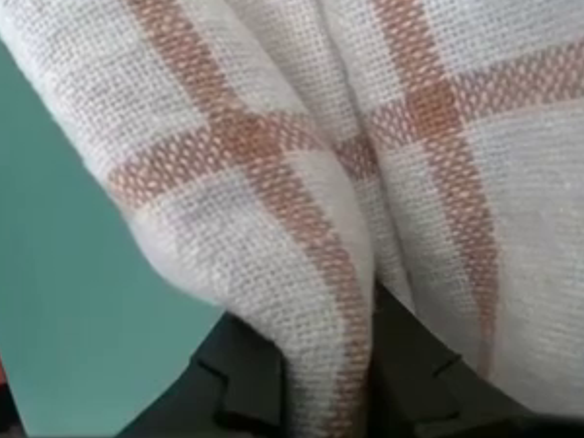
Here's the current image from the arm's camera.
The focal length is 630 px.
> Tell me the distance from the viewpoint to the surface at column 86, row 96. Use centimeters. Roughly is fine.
9 centimetres.
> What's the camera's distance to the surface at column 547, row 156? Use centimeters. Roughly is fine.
9 centimetres.
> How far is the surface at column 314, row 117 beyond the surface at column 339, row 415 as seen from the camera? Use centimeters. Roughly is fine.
3 centimetres.
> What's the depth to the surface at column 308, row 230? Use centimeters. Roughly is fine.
9 centimetres.
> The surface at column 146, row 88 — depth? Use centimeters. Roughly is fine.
9 centimetres.
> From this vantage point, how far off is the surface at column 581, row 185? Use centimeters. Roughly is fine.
9 centimetres.
